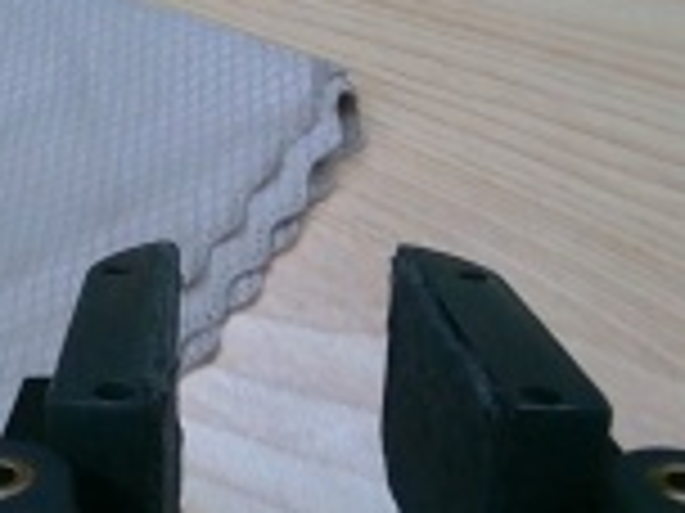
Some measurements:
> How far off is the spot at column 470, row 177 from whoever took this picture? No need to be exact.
19 cm.
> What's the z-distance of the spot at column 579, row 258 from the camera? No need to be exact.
18 cm.
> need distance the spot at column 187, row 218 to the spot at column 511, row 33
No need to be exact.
8 cm.
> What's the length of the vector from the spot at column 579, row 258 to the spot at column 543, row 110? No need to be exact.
4 cm.
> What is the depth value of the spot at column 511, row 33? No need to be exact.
21 cm.
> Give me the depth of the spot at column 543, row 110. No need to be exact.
20 cm.
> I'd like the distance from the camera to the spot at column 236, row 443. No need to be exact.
15 cm.
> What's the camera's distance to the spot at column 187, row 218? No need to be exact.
18 cm.
